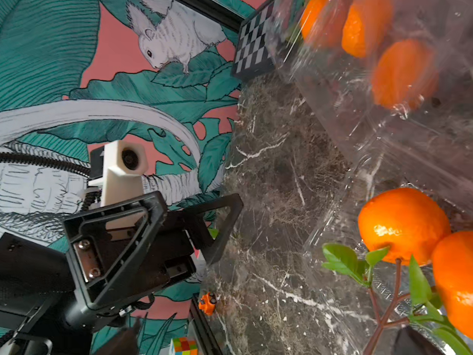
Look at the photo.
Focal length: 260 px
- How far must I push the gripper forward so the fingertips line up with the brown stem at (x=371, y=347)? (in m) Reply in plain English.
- Depth-wise, along the approach, the brown stem at (x=371, y=347) lies in front of the fingers by 0.10 m.
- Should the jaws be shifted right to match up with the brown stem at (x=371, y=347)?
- Yes
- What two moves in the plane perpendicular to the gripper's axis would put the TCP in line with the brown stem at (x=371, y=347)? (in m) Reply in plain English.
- To line the gripper up with the brown stem at (x=371, y=347) in its own frame, it should move 0.10 m right and 0.14 m down.
